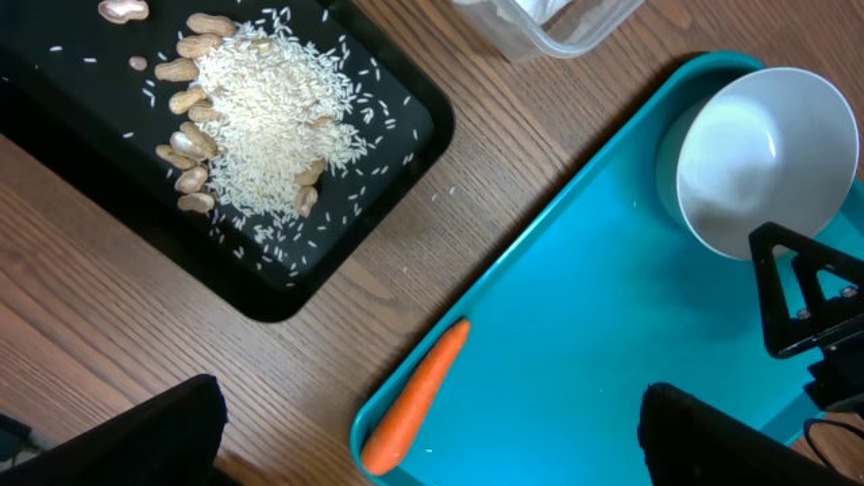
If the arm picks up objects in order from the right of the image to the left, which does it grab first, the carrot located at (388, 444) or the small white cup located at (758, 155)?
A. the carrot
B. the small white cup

B

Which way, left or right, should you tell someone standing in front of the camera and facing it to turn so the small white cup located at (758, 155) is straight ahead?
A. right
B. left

B

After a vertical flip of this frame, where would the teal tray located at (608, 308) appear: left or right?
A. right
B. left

A

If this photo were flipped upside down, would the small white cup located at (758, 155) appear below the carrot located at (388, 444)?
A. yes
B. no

A

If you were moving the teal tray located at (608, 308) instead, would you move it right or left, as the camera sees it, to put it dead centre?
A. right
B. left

B

